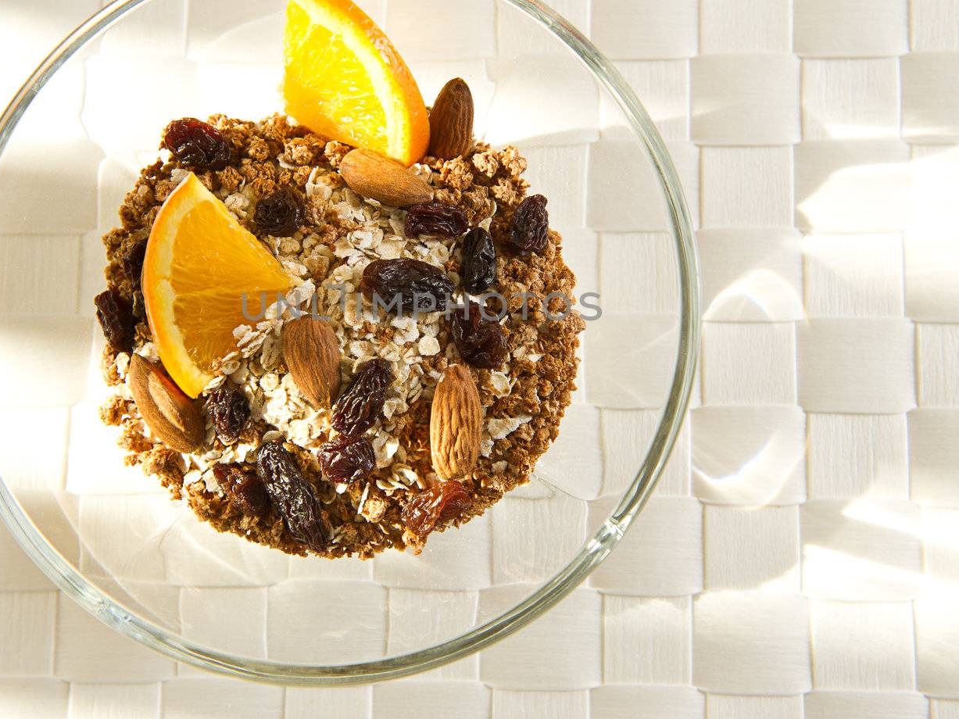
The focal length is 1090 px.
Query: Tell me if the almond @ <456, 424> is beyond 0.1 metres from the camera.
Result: yes
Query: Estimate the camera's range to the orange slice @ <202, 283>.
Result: 0.214 metres
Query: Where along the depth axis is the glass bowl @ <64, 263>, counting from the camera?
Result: 0.239 metres
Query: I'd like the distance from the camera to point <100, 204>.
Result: 0.240 metres
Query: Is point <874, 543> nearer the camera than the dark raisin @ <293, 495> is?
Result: no
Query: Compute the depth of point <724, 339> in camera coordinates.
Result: 0.253 metres
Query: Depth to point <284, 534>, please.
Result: 0.222 metres
